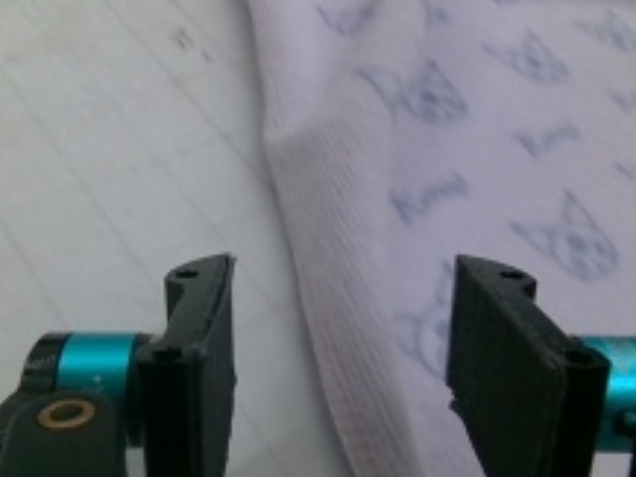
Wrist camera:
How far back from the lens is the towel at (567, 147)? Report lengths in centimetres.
21.0 centimetres
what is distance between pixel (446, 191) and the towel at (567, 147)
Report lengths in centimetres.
5.7 centimetres
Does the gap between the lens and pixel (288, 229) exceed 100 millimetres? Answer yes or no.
yes
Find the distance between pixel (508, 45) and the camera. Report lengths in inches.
9.4 inches
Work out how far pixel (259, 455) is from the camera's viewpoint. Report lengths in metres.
0.116 metres
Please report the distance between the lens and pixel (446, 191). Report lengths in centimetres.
17.9 centimetres
